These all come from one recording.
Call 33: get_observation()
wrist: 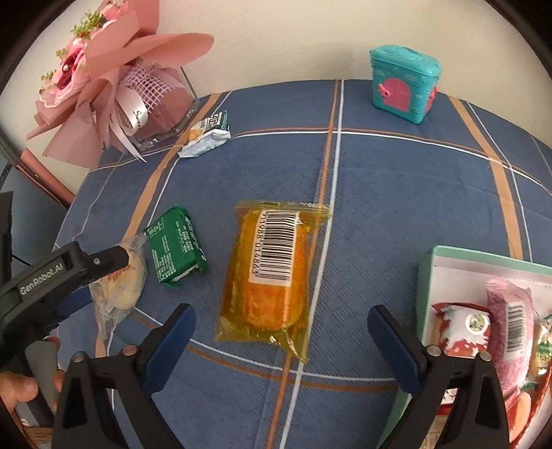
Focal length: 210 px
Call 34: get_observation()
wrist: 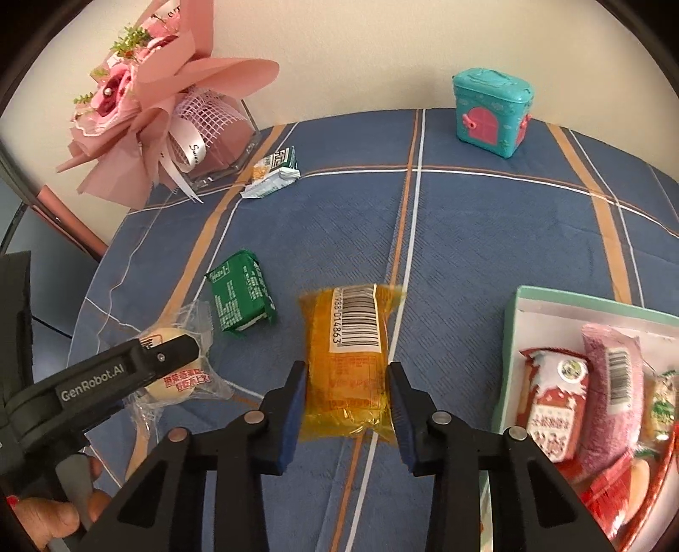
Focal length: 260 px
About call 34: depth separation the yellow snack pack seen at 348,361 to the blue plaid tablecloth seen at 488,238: 6.3 centimeters
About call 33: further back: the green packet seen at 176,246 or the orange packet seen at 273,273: the green packet
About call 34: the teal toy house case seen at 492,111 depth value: 17.6 centimeters
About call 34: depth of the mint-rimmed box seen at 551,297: 12.6 centimeters
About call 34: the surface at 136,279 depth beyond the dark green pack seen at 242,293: 10.6 centimeters
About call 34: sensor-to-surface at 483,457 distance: 6.2 centimeters
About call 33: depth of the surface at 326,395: 11.6 centimeters
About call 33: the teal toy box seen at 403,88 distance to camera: 16.1 centimeters
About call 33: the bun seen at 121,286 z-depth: 14.3 centimeters
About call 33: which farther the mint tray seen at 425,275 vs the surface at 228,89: the surface at 228,89
